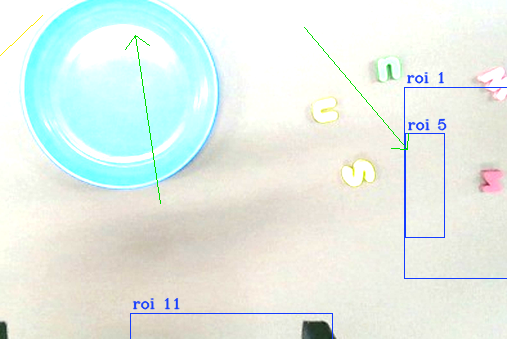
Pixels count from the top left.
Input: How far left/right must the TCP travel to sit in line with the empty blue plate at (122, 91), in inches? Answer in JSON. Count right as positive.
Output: {"right_in": -2.3}
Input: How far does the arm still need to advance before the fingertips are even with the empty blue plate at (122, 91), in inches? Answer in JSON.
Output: {"result_in": 14.4}
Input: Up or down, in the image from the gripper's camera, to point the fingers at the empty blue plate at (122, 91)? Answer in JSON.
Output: {"result": "up"}
